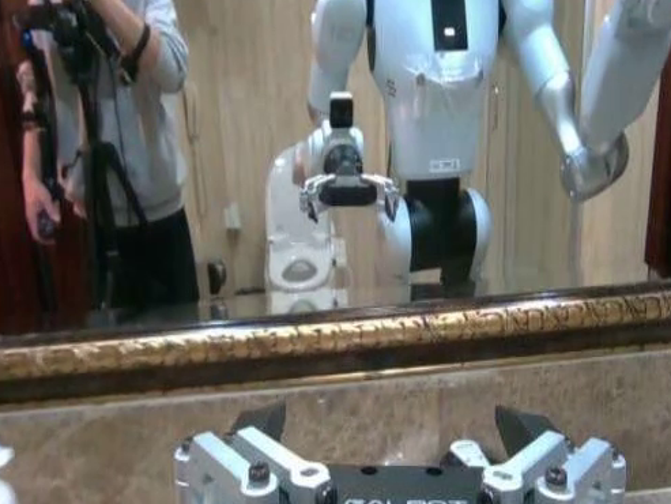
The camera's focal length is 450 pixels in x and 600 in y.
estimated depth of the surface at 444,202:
52.3cm
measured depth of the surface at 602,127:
45.9cm
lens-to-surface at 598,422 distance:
35.5cm
